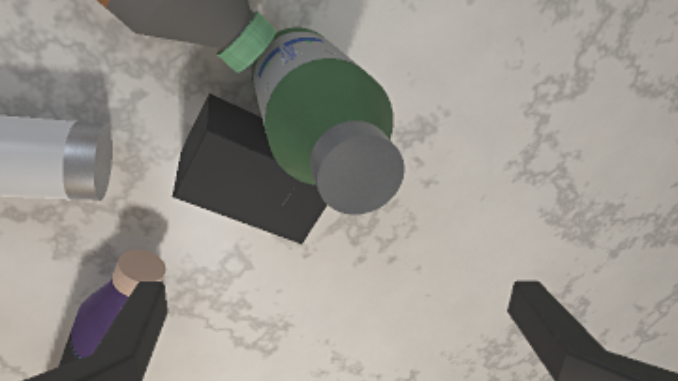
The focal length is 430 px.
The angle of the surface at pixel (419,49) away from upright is 90°.
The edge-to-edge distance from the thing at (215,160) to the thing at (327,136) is 8 mm.
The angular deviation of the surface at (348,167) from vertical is 90°.
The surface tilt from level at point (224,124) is 90°.
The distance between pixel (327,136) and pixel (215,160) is 88 mm.
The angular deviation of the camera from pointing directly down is 34°.
